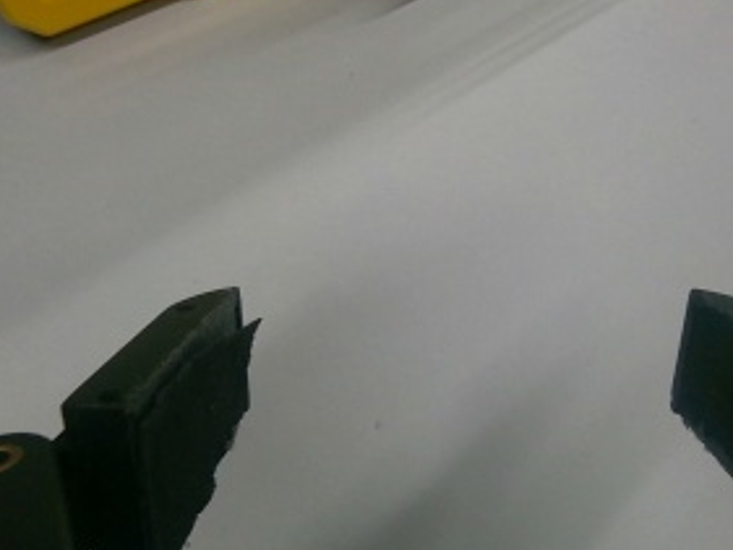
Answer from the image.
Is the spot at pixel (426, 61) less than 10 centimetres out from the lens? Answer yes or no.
No.

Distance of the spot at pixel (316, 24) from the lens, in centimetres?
27.0 centimetres.

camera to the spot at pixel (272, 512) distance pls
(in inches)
6.3 inches.

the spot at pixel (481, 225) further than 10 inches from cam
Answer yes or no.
No.

